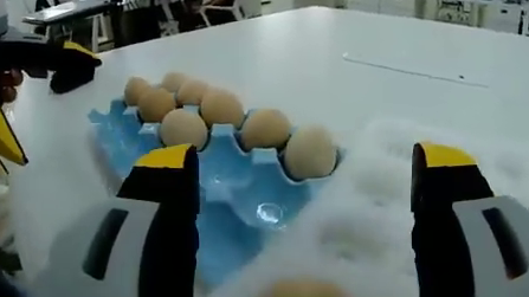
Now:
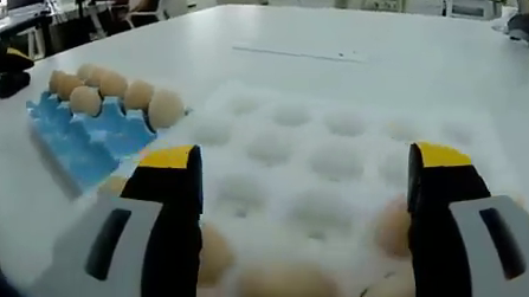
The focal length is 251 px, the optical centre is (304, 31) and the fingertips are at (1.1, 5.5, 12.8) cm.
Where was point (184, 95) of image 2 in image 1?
[287, 113]
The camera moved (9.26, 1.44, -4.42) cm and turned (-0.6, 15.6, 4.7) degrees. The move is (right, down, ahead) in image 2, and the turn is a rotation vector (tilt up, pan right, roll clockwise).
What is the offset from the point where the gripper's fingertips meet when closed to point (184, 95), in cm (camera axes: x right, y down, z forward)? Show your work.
Same point in image 1: (287, 113)
Lens distortion: too large to triangulate
Depth by eye: about 32.0 cm
Right of the camera: about -17.3 cm
Down from the camera: about 9.2 cm
From the fingertips = (right, down, depth) - fingertips = (-17.3, 9.2, 32.0) - (1.1, 5.5, 12.8) = (-18.4, 3.7, 19.2) cm
Between the fingers? no
